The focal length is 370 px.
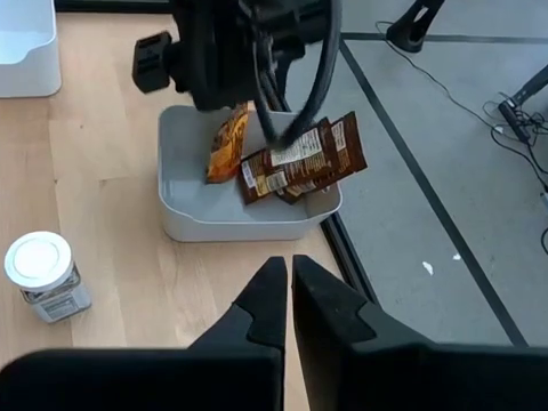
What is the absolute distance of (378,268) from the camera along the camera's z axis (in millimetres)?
1469

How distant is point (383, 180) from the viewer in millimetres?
1717

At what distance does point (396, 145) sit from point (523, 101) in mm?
1033

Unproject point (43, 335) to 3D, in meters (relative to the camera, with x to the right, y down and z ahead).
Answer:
(-0.213, 0.120, 0.326)

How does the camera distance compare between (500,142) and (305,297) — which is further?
(500,142)

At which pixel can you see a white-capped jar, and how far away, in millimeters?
(41, 272), 256 millimeters

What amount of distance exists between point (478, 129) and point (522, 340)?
1155 millimetres

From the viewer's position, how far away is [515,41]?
2792mm

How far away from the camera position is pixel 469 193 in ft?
6.046

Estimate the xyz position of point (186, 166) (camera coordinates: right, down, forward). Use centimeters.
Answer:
(-11.0, -4.9, 45.8)

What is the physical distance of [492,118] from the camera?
7.273ft

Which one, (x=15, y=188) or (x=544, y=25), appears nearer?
(x=15, y=188)

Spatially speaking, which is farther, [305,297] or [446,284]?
[446,284]

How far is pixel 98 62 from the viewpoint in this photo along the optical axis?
1.656ft

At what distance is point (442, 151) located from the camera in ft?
6.378

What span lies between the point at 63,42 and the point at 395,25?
2.283 m

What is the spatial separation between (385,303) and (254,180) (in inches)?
44.00

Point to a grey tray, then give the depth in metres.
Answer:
(182, 217), 0.360 metres

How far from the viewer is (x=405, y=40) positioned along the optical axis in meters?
2.317
